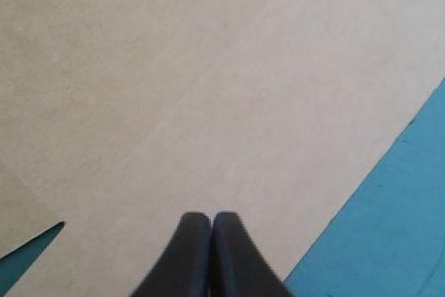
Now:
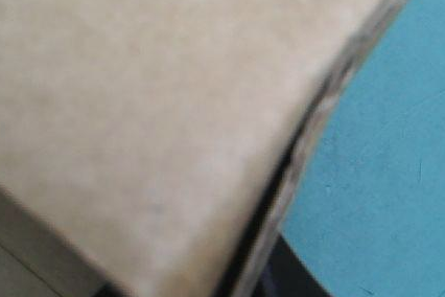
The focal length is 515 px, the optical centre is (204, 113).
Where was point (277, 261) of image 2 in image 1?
on the gripper
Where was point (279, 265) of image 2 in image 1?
on the gripper
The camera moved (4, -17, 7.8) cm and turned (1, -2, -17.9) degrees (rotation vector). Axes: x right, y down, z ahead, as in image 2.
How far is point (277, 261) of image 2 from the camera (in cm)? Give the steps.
In image 1: it moves with the camera, so can't triangulate
Estimated depth ≈ 9.5 cm
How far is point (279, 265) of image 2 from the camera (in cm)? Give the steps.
In image 1: it moves with the camera, so can't triangulate
Estimated depth ≈ 9.7 cm
